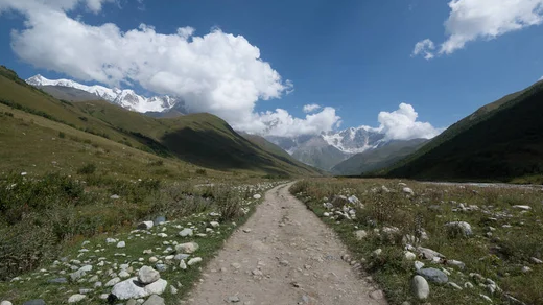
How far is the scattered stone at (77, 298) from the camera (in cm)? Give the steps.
Edge pixels: (67, 300), (85, 295)
Physical size ≈ 39.4 cm
Apparent size = √((85 - 67)² + (300 - 295)²) = 19 px
Focal length ≈ 260 px
Depth = focal length · physical size / apparent size = 260 · 39.4 / 19 = 539.2 cm
